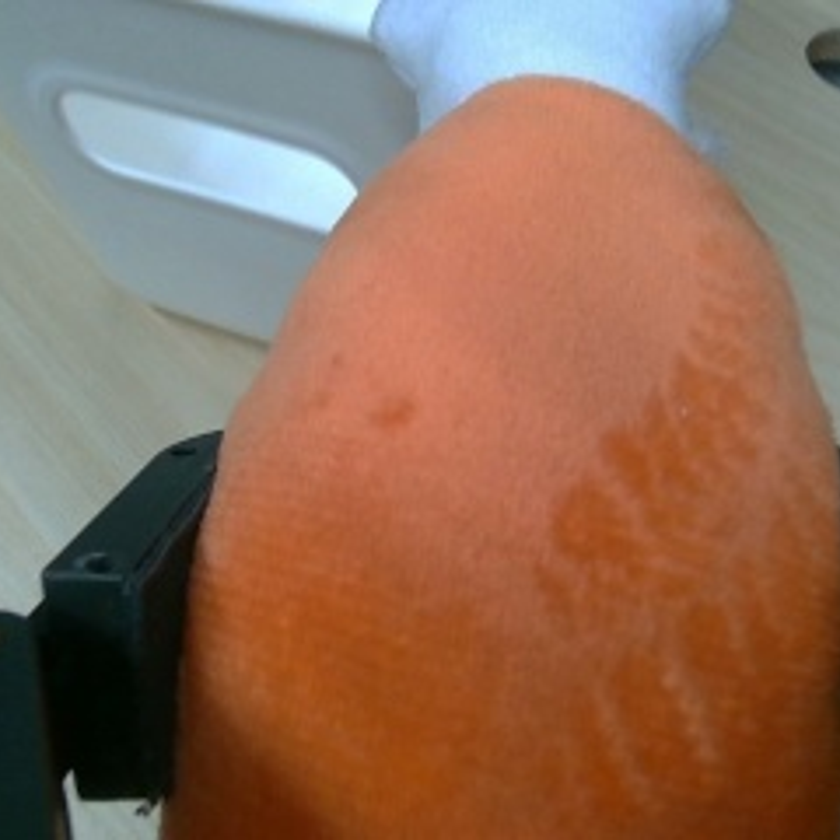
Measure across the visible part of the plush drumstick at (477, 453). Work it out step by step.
Real size ≈ 6.1 cm
Edges: (221, 452), (833, 456)
Size in the image = √((833 − 221)² + (456 − 452)²) = 612 px
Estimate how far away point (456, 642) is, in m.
0.060
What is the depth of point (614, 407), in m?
0.067
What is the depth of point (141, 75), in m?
0.173
